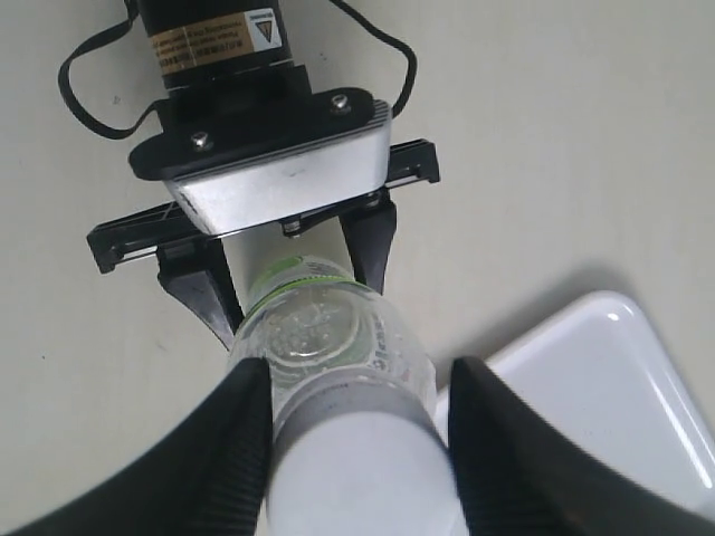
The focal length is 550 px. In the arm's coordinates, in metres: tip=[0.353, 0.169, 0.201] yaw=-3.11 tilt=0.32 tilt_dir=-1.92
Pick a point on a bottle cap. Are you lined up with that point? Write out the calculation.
Bottle cap: pixel (358, 468)
Where the gripper would land: (362, 400)
Offset right in the picture ≈ -0.004 m
Offset up in the picture ≈ -0.005 m
Picture right, in the arm's axes = (cos(yaw), sin(yaw)) = (cos(-3.11), sin(-3.11)) = (-1.000, -0.032)
Picture up, in the arm's axes = (-sin(yaw), cos(yaw)) = (0.032, -1.000)
Move = offset right * picture right + offset up * picture up = -0.004 * (-1.000, -0.032) + (-0.005) * (0.032, -1.000) = (0.004, 0.005) m
Goal = tip + move = (0.353, 0.169) + (0.004, 0.005) = (0.357, 0.174) m
Length of the move = sqrt(0.004^2 + 0.005^2) = 0.006 m
Lined up (within 0.02 m)? 0.006 < 0.02, so yes
